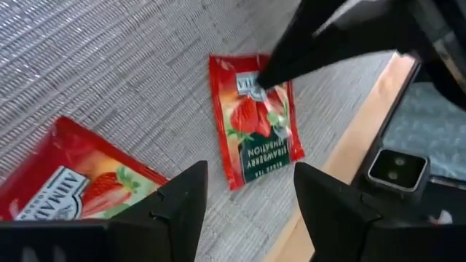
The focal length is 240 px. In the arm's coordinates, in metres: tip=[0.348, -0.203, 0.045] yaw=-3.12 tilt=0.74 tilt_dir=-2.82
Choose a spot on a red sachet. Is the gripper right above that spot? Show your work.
Red sachet: at (261, 148)
Going straight down, the gripper lands at: (208, 158)
Gap right in the image: about 0.038 m
Gap up in the image: about 0.002 m
Image right, in the arm's axes = (cos(yaw), sin(yaw)) = (cos(-3.12), sin(-3.12)) = (-1.000, -0.022)
Image up, in the arm's axes = (-sin(yaw), cos(yaw)) = (0.022, -1.000)
Move = gap right * image right + gap up * image up = 0.038 * (-1.000, -0.022) + 0.002 * (0.022, -1.000) = (-0.038, -0.003) m
Goal = tip + move = (0.348, -0.203) + (-0.038, -0.003) = (0.310, -0.206) m
Length of the move = sqrt((-0.038)^2 + (-0.003)^2) = 0.038 m
Lined up (within 0.02 m)? 0.038 >= 0.02, so no
